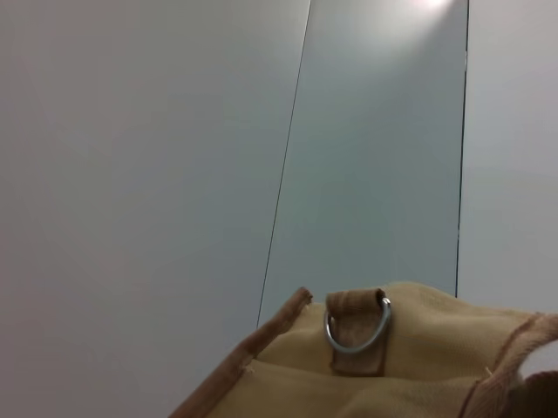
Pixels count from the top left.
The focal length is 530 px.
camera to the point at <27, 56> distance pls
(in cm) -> The camera is 48.5 centimeters from the point at <27, 56>.
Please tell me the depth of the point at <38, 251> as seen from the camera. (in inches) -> Somewhere near 18.0 inches.
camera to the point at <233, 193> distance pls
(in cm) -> It's roughly 58.2 centimeters from the lens.
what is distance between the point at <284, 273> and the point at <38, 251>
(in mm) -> 256 millimeters or so.
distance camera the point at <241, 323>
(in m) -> The depth is 0.557 meters.
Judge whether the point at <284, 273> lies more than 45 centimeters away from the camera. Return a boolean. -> true
